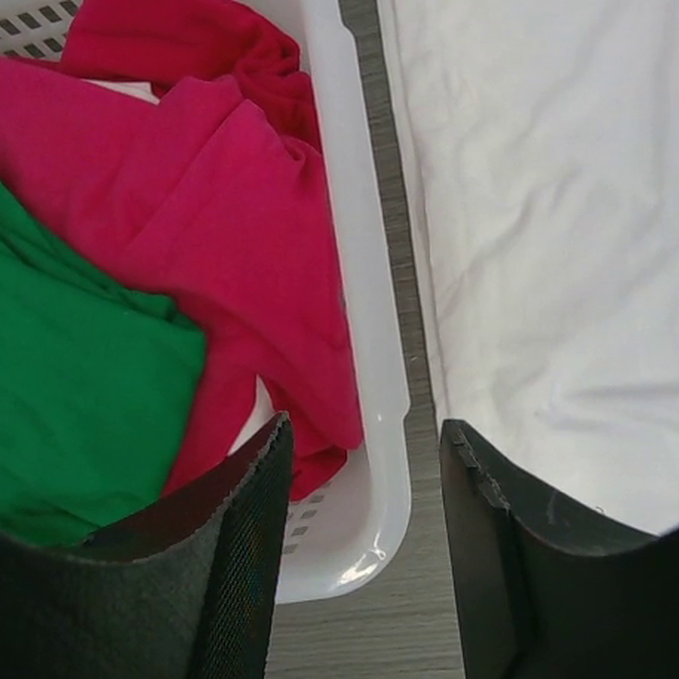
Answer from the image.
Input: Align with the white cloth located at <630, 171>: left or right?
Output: Right.
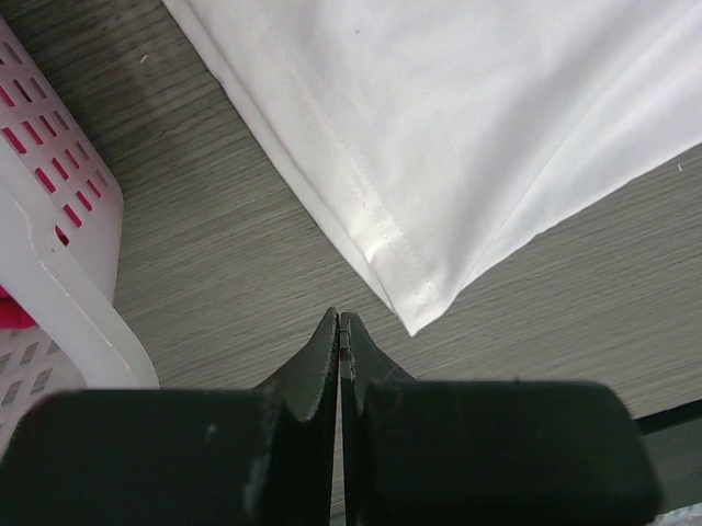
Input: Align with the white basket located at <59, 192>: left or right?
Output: Left.
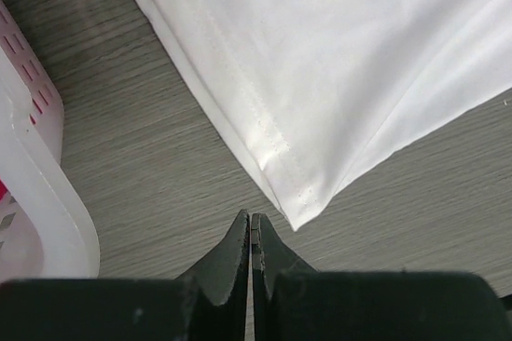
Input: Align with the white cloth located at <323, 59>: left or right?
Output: Right.
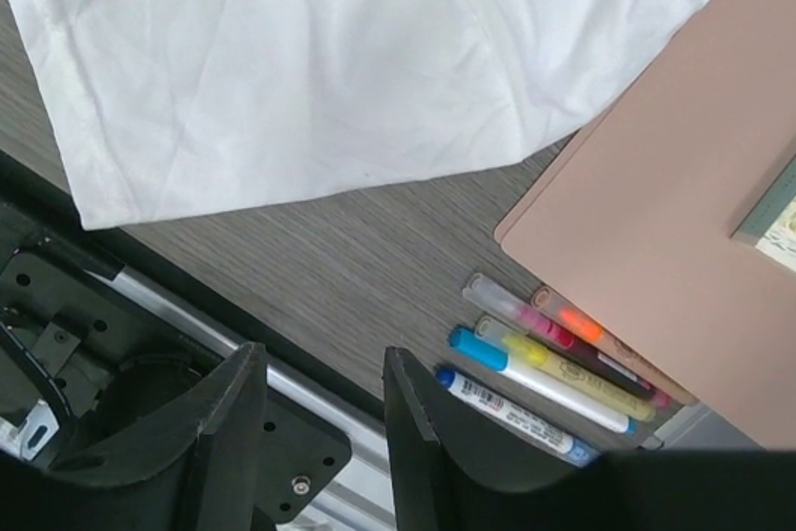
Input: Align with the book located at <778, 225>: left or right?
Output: Right.
